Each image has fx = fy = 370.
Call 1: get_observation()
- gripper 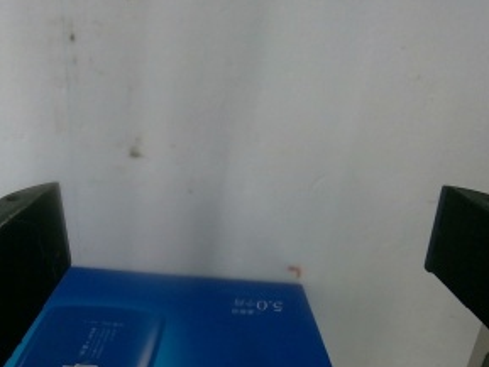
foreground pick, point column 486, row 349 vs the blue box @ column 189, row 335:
The blue box @ column 189, row 335
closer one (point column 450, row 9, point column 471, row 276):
Point column 471, row 276
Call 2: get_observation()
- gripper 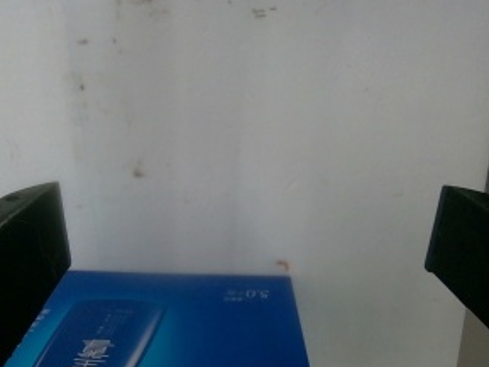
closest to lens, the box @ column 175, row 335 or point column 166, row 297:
The box @ column 175, row 335
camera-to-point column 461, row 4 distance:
25.0 cm
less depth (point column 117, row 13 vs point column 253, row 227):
Point column 117, row 13
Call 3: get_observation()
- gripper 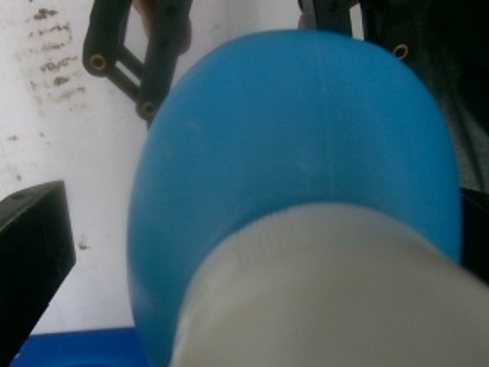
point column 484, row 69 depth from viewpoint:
35.2 cm
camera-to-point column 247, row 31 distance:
25.8 cm
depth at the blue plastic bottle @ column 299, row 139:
5.9 cm
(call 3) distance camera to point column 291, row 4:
25.4 cm
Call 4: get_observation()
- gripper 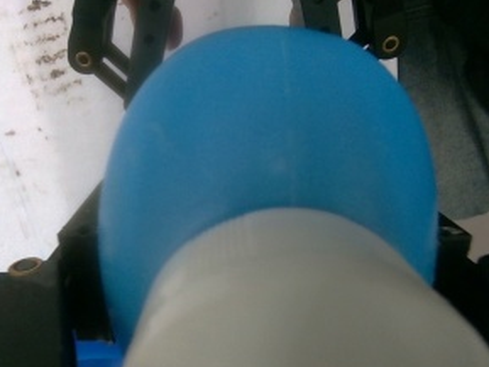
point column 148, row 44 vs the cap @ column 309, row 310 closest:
The cap @ column 309, row 310
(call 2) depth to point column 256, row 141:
27.4 cm
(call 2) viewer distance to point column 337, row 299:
31.0 cm
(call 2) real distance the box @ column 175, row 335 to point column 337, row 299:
14.6 cm
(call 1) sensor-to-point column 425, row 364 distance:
30.0 cm
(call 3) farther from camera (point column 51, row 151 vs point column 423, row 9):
Point column 423, row 9
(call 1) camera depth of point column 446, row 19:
21.8 cm
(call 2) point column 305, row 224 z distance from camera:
29.2 cm
